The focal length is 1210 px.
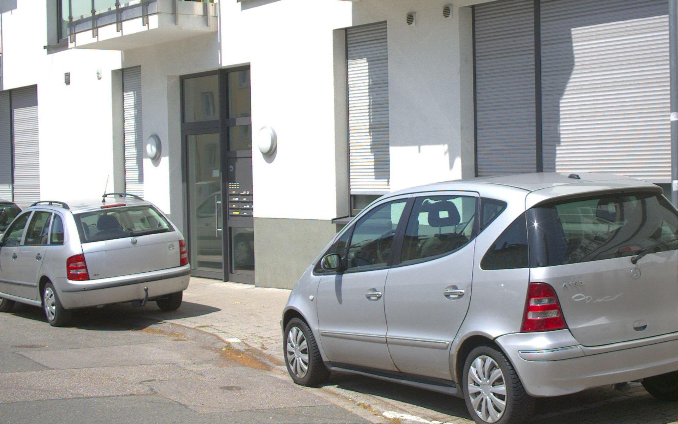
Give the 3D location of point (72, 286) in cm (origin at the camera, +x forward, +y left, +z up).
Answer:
(1369, 299, -89)

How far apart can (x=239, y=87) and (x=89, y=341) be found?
232 inches

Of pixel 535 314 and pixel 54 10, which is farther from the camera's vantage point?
pixel 54 10

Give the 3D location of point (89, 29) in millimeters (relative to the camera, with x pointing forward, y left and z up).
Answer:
(19020, 3888, 2782)

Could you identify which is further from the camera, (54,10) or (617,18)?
(54,10)

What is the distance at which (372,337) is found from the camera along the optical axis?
8751 millimetres

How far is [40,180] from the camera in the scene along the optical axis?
78.1 feet

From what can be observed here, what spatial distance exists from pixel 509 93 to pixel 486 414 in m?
5.98

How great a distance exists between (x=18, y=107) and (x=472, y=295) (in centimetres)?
1869

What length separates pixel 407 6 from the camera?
551 inches

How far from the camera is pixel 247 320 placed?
13701 mm

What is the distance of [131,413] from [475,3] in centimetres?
646

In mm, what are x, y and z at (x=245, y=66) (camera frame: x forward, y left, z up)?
(17154, 1297, 1989)

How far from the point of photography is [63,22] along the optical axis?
22424mm

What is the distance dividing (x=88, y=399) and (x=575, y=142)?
18.6 feet

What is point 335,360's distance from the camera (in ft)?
30.9

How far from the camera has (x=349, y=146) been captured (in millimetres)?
15168

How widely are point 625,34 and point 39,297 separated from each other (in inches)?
299

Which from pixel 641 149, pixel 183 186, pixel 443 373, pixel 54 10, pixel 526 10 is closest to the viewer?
pixel 443 373

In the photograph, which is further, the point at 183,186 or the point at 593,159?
the point at 183,186

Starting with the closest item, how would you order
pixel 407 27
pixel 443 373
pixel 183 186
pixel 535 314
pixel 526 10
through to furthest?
pixel 535 314 < pixel 443 373 < pixel 526 10 < pixel 407 27 < pixel 183 186

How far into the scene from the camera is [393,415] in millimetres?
8420

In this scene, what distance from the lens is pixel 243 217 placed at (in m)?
17.5
